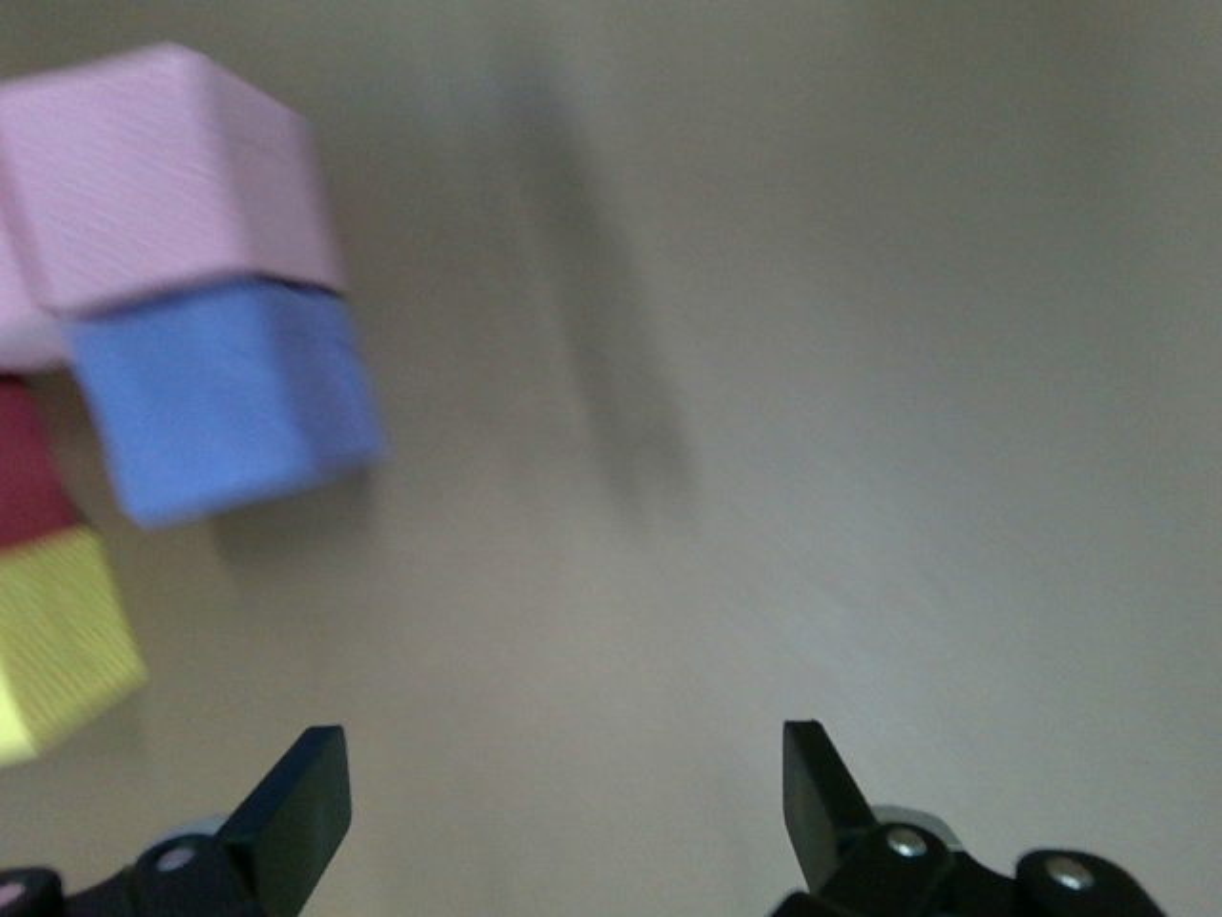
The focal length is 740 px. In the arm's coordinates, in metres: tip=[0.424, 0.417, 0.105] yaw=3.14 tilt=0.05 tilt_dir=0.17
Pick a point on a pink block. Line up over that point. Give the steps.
Pink block: at (163, 176)
Going straight down, the gripper lands at: (599, 584)
Gap right in the image: about -0.113 m
Gap up in the image: about 0.134 m
Image right, in the arm's axes = (cos(yaw), sin(yaw)) = (cos(3.14), sin(3.14)) = (-1.000, 0.002)
Image up, in the arm's axes = (-sin(yaw), cos(yaw)) = (-0.002, -1.000)
Move = gap right * image right + gap up * image up = -0.113 * (-1.000, 0.002) + 0.134 * (-0.002, -1.000) = (0.113, -0.134) m
New position = tip + move = (0.424, 0.417) + (0.113, -0.134) = (0.537, 0.283) m
Length of the move = sqrt(0.113^2 + (-0.134)^2) = 0.175 m
Already lined up (within 0.02 m)? 0.175 >= 0.02, so no
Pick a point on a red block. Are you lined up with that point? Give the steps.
Red block: at (35, 507)
Going straight down, the gripper lands at: (599, 584)
Gap right in the image: about -0.201 m
Gap up in the image: about 0.034 m
Image right, in the arm's axes = (cos(yaw), sin(yaw)) = (cos(3.14), sin(3.14)) = (-1.000, 0.002)
Image up, in the arm's axes = (-sin(yaw), cos(yaw)) = (-0.002, -1.000)
Move = gap right * image right + gap up * image up = -0.201 * (-1.000, 0.002) + 0.034 * (-0.002, -1.000) = (0.201, -0.034) m
New position = tip + move = (0.424, 0.417) + (0.201, -0.034) = (0.625, 0.383) m
Length of the move = sqrt(0.201^2 + (-0.034)^2) = 0.204 m
Lined up (within 0.02 m)? 0.204 >= 0.02, so no
